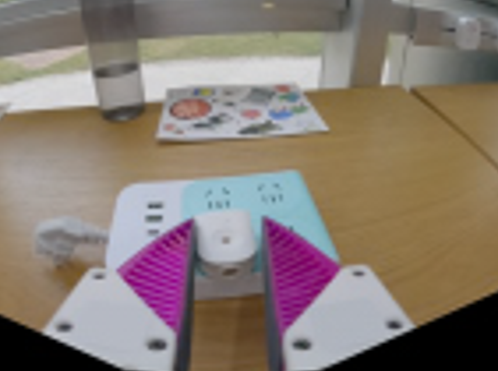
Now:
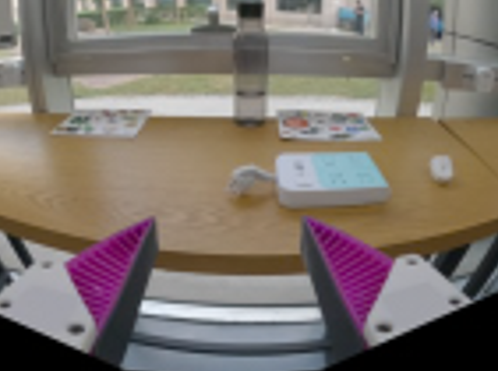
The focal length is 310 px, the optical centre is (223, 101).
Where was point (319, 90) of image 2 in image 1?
[237, 54]
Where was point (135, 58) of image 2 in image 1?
out of view
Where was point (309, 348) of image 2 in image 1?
hidden
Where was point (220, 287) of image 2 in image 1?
hidden
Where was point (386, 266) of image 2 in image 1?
on the gripper
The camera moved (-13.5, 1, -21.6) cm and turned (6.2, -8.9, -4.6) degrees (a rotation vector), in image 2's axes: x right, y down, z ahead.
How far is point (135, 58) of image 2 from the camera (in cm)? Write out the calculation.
Same point in image 1: out of view, so can't triangulate
Depth: about 73.2 cm
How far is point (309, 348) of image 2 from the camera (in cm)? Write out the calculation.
Same point in image 1: hidden, so can't triangulate
Depth: about 75.4 cm
